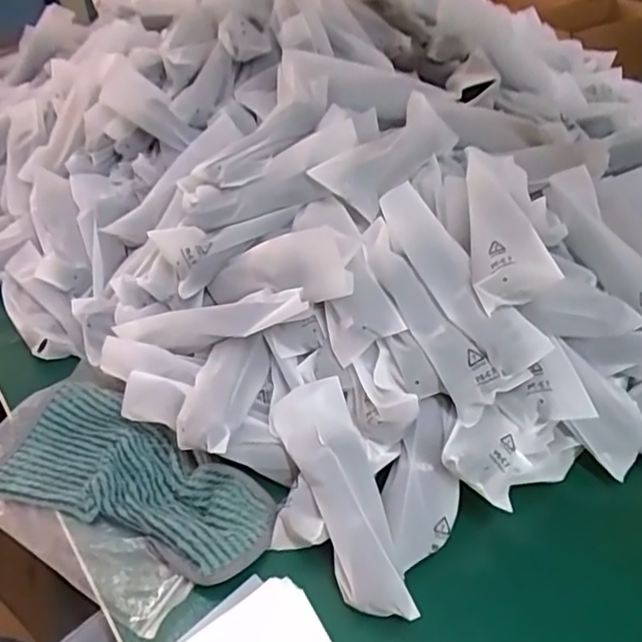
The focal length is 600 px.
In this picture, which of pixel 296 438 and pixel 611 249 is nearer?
pixel 296 438

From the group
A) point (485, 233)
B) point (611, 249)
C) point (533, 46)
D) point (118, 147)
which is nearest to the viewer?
point (485, 233)

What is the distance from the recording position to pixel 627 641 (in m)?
0.384

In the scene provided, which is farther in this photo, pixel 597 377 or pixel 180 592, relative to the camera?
pixel 597 377

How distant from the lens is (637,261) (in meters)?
0.483

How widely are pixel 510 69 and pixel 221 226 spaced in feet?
1.295

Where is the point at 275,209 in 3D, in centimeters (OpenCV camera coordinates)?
(-3.6, -8.9, 48.2)

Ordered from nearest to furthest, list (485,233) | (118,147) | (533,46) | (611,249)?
(485,233) < (611,249) < (118,147) < (533,46)

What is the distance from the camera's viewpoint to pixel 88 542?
0.401 metres

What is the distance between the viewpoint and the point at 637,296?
478 millimetres

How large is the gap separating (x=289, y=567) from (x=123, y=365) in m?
0.186

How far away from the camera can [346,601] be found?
363 millimetres

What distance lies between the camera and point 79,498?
0.415 meters

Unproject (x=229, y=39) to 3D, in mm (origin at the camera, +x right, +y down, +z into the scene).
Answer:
(-87, -268, 575)

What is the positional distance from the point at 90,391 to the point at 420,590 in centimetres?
28.3

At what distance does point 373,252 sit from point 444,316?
7.0cm

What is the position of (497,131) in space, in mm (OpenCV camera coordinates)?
(160, -172, 546)

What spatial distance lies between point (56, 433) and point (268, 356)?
0.172 meters

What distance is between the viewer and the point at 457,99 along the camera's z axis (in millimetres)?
527

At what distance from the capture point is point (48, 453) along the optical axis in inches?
17.73

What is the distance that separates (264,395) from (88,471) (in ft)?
0.449

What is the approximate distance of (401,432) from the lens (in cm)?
40.0

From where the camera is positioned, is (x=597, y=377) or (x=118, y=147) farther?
(x=118, y=147)
